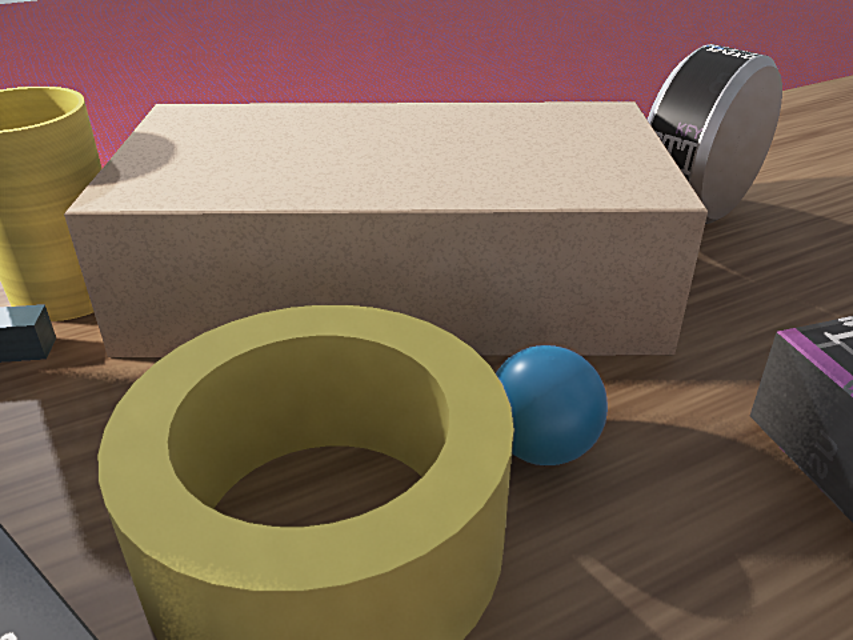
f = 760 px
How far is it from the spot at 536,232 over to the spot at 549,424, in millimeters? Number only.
76
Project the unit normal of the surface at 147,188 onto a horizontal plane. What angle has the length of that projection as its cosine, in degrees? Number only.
90
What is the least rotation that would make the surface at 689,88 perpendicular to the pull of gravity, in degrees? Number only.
44
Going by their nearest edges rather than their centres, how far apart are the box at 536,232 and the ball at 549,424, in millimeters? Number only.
32
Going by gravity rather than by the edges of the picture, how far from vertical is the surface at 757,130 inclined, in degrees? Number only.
0
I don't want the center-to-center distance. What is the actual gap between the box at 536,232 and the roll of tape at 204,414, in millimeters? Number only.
33
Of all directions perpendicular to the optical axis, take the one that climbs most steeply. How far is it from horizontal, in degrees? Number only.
55
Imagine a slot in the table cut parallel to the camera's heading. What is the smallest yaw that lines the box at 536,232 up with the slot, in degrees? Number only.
90
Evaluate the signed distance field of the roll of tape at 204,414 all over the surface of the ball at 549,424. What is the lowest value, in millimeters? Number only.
5
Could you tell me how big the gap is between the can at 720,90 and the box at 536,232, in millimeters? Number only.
5
